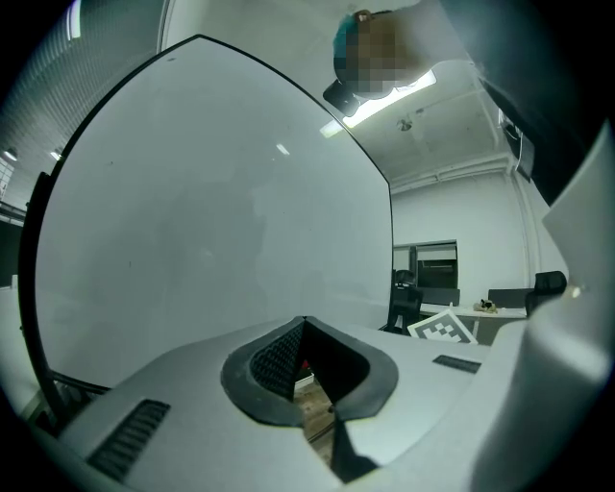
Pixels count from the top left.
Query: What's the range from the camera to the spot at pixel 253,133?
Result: Roughly 23.4 cm.
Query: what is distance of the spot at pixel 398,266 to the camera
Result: Roughly 232.5 cm.
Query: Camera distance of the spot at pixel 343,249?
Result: Roughly 39.6 cm.
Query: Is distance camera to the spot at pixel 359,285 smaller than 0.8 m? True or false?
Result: True.
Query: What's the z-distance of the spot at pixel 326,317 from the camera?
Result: Roughly 34.0 cm.
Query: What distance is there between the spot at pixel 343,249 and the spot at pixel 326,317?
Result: Roughly 18.7 cm.
